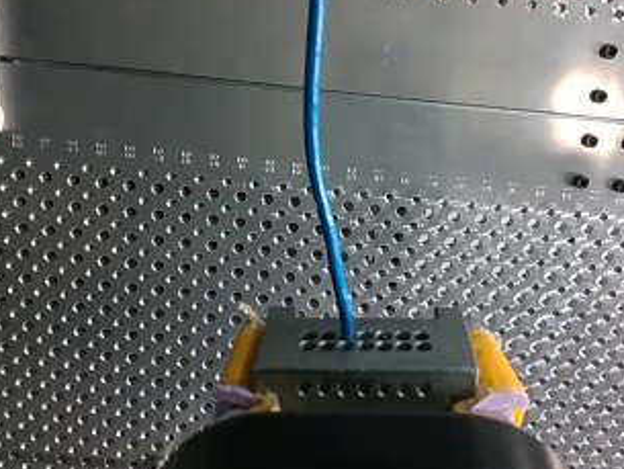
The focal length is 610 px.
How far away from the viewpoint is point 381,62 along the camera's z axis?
0.427 metres

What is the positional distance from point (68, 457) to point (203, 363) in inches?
5.83

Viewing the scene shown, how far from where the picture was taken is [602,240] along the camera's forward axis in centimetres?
45.1

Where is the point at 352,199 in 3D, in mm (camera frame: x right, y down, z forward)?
(30, -26, 456)

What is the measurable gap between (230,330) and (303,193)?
0.126 meters

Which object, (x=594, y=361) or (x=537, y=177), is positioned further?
(x=594, y=361)

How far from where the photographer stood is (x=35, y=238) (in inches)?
18.89

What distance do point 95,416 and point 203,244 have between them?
0.585ft

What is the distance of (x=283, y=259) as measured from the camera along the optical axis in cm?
47.2

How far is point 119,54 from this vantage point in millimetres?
438

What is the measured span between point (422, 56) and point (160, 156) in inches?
7.82

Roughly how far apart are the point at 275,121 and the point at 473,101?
141mm

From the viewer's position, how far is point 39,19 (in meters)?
0.435

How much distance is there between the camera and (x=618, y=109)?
1.392 feet

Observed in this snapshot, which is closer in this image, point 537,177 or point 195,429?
point 537,177

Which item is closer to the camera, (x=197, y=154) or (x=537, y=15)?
(x=537, y=15)

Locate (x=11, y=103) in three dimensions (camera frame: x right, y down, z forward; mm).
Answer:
(-209, -91, 452)

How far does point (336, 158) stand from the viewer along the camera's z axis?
0.448 metres

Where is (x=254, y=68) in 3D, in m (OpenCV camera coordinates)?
(-0.039, -0.114, 0.434)

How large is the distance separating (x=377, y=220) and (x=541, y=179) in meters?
0.123

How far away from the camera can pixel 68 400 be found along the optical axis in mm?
517

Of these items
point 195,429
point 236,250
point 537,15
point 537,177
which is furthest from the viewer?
point 195,429

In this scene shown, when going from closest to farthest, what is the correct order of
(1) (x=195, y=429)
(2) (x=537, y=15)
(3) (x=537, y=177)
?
(2) (x=537, y=15) → (3) (x=537, y=177) → (1) (x=195, y=429)
